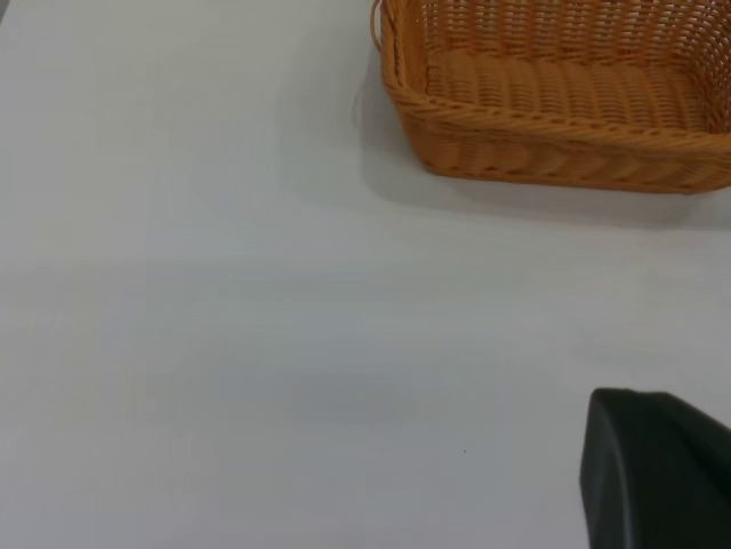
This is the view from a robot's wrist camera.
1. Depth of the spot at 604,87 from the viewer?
55.0 cm
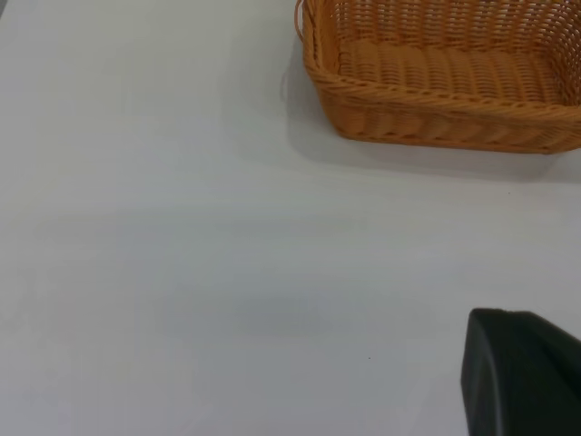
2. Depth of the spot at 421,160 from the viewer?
49.2 cm
